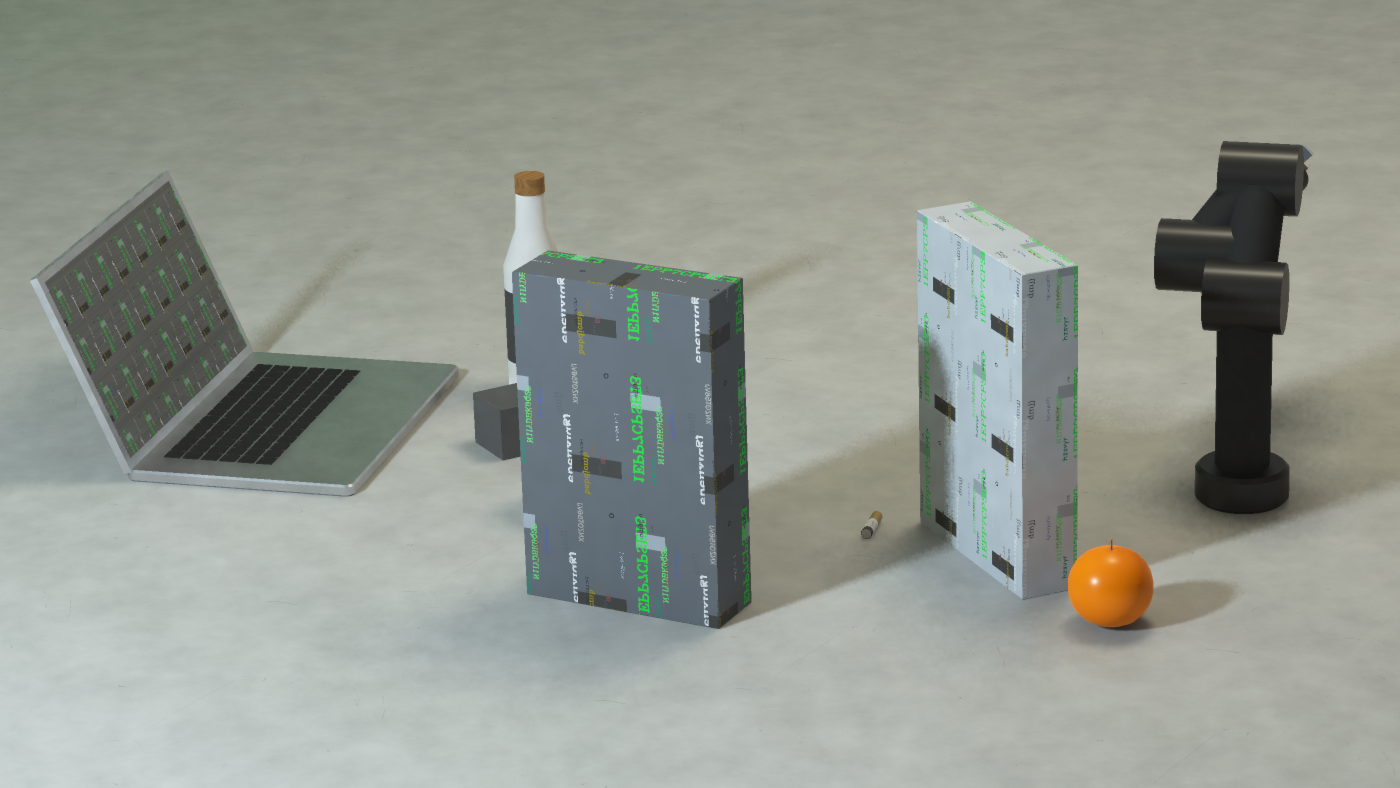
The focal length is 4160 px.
Estimate the distance between the camera and the box at (998, 396). ~3.66 m.
The laptop at (206, 371) or the surface at (1378, 119): which one is farther away from the camera? The surface at (1378, 119).
Give me the depth of the surface at (944, 659). ~3.57 m.
The battery at (871, 524) to the laptop at (206, 371), how far? ~0.77 m.
Please tell me the depth of the battery at (871, 524) as seen from the camera. ~3.83 m.
